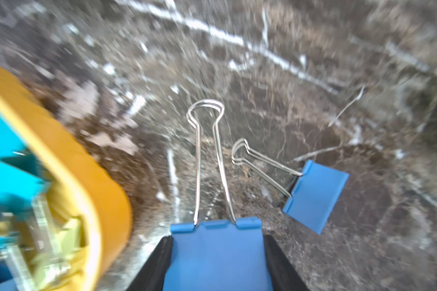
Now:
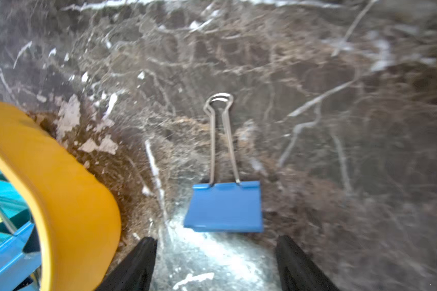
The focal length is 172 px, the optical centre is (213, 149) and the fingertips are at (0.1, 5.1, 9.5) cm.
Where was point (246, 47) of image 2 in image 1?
[271, 98]
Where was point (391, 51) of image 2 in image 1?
[361, 134]
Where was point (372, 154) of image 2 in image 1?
[342, 199]
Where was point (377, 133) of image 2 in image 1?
[346, 186]
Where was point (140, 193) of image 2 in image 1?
[154, 197]
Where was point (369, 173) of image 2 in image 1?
[338, 212]
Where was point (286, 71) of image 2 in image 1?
[297, 126]
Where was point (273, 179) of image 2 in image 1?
[275, 205]
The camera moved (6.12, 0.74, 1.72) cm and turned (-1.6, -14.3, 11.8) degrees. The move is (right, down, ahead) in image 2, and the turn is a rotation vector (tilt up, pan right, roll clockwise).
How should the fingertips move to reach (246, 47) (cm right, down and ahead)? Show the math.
Same point in image 1: (271, 98)
Lens distortion: small
With the camera's turn undone = (271, 98) rotated by (1.6, 14.3, -11.8) degrees = (310, 69)
Disparity in x = 310 - 246 = 64 px
Pixels from centre = 310 - 213 = 97 px
Depth = (focal length × move right - pixels from centre × move ahead) / disparity = (172 × 6.12 - 97 × 1.72) / 64 = (1052.64 - 166.84) / 64 = 885.8 / 64 = 13.8 cm
Right of the camera ≈ 2.7 cm
Down from the camera ≈ -7.6 cm
Offset = (right, down, depth) - fingertips = (2.7, -7.6, 13.8) - (0.1, 5.1, 9.5) = (2.6, -12.7, 4.3) cm
Between the fingers? no
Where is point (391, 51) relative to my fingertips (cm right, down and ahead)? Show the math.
Same point in image 1: (361, 134)
Lens distortion: small
With the camera's turn undone = (361, 134) rotated by (1.6, 14.3, -11.8) degrees = (450, 79)
Disparity in x = 450 - 391 = 59 px
Pixels from centre = 450 - 213 = 237 px
Depth = (focal length × move right - pixels from centre × move ahead) / disparity = (172 × 6.12 - 237 × 1.72) / 59 = (1052.64 - 407.64) / 59 = 645 / 59 = 10.9 cm
Right of the camera ≈ 11.4 cm
Down from the camera ≈ -5.8 cm
Offset = (right, down, depth) - fingertips = (11.4, -5.8, 10.9) - (0.1, 5.1, 9.5) = (11.3, -10.9, 1.4) cm
Between the fingers? no
